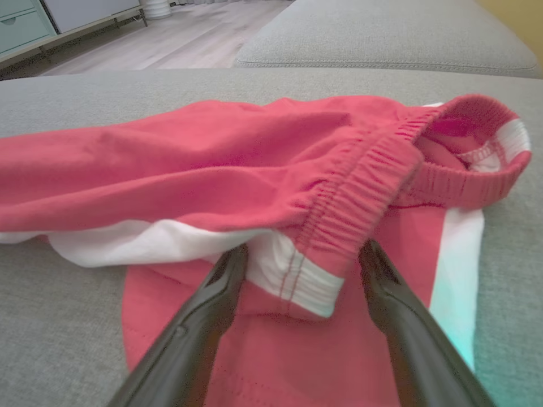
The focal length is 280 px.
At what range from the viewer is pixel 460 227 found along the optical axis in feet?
0.379

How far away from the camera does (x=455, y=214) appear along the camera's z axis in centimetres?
12.2

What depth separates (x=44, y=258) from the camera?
14.9cm

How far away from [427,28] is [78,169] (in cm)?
57.8

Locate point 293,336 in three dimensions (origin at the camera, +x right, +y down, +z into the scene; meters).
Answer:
(0.008, 0.049, 0.099)

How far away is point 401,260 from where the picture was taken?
0.111 metres

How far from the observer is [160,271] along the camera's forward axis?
12.3cm

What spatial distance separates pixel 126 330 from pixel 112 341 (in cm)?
1.2

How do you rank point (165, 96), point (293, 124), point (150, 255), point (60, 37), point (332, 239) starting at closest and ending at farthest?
point (332, 239) < point (150, 255) < point (293, 124) < point (165, 96) < point (60, 37)

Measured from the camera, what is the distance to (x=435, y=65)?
1.419 ft

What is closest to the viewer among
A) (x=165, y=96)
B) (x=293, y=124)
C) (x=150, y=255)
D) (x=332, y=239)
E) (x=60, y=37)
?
(x=332, y=239)

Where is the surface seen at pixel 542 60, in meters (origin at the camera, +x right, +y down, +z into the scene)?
(0.488, -0.261, 0.459)

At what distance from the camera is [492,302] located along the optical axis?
9.8 cm

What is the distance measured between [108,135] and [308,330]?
135 millimetres

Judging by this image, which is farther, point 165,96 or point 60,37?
point 60,37

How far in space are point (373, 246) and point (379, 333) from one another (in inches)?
1.26

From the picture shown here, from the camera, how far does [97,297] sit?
0.420ft

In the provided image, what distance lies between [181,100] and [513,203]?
0.849ft

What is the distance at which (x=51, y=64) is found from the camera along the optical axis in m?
2.057

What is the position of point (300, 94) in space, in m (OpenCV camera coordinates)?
(0.026, -0.094, 0.249)

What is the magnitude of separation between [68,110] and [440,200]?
0.324 metres

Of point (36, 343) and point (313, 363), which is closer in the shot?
point (313, 363)
